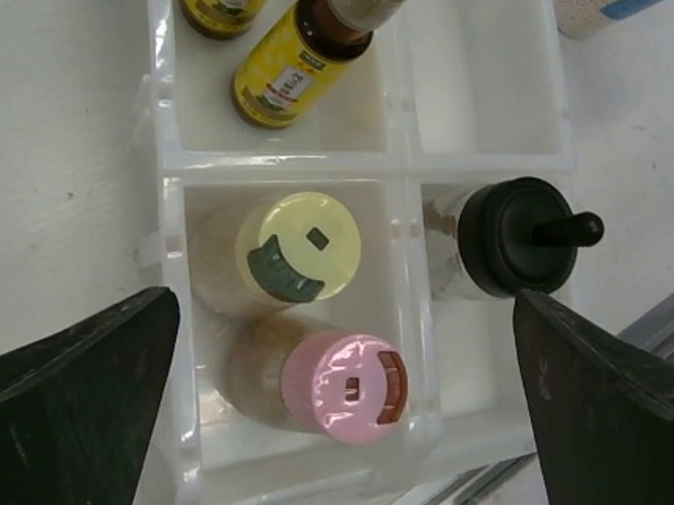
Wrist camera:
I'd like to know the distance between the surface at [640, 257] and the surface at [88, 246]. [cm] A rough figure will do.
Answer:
They're about 42 cm apart.
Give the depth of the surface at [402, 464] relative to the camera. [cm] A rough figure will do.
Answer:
Its depth is about 33 cm.
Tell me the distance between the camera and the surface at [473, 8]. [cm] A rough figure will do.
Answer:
Somewhere near 42 cm.
